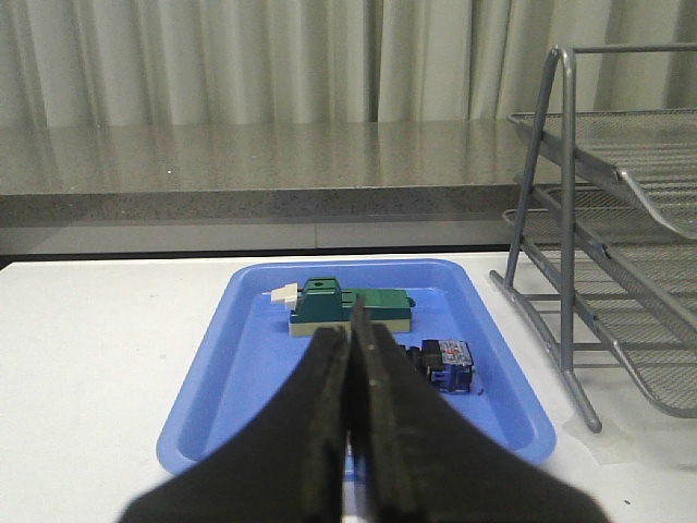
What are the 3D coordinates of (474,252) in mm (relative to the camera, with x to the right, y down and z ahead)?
(168, 20, 721)

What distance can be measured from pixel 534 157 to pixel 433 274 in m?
0.18

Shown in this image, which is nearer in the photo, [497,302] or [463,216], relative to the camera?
[497,302]

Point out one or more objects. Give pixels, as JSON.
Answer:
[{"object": "grey stone-like ledge", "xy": [252, 163]}]

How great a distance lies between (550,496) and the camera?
0.06m

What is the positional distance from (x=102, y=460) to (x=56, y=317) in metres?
0.25

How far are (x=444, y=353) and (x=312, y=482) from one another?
0.39 metres

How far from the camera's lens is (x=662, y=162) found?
20.13 inches

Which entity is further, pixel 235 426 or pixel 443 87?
pixel 443 87

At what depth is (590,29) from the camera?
1.06m

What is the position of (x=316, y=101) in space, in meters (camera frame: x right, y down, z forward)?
(-0.071, -0.292, 1.152)

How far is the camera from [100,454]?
1.264ft

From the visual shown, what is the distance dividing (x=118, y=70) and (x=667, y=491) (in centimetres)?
119.3

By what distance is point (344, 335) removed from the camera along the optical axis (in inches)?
4.52

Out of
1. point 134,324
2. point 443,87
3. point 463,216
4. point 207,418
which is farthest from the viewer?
point 443,87

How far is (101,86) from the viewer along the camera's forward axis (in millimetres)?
1169

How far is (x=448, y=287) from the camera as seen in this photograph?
0.59 meters

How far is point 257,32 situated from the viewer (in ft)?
3.67
